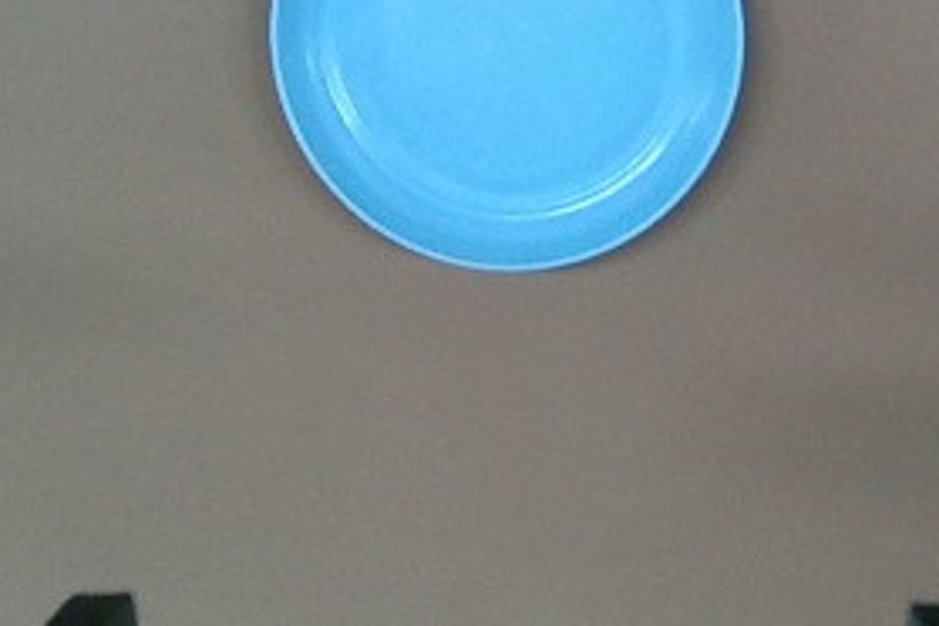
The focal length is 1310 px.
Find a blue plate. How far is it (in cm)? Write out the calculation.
Pixel: (503, 28)
Endpoints: (274, 33), (742, 33)
Size in the image = 742 - 274 = 468 px
True size ≈ 19.8 cm
Depth = focal length · true size / size in the image = 1310 · 19.8 / 468 = 55.4 cm
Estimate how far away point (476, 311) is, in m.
0.59
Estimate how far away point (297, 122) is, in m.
0.56
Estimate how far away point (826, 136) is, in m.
0.57
